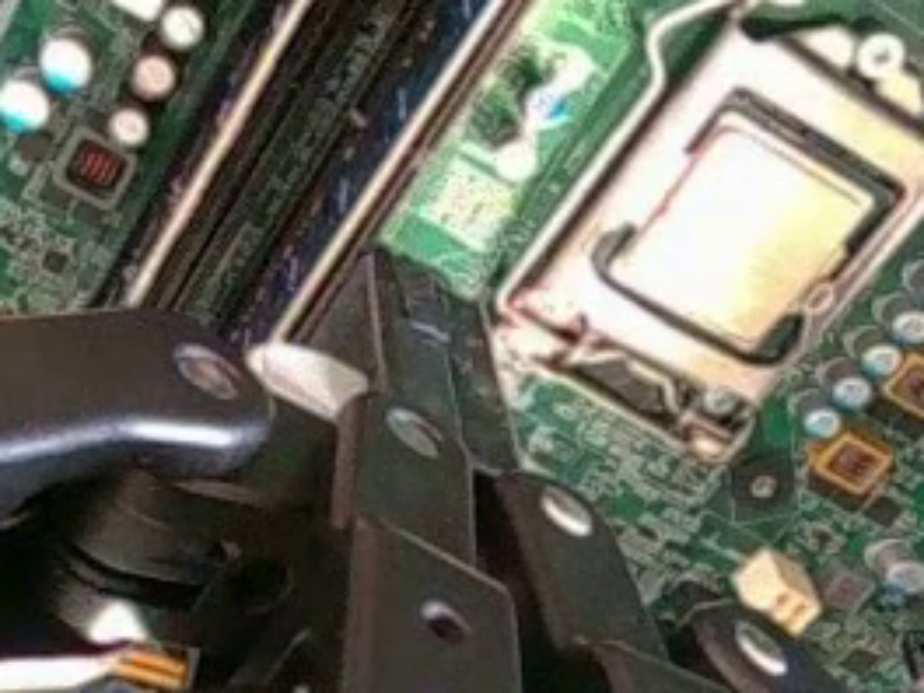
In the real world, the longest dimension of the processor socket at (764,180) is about seven centimetres.
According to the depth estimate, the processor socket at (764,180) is twenty-two centimetres from the camera.
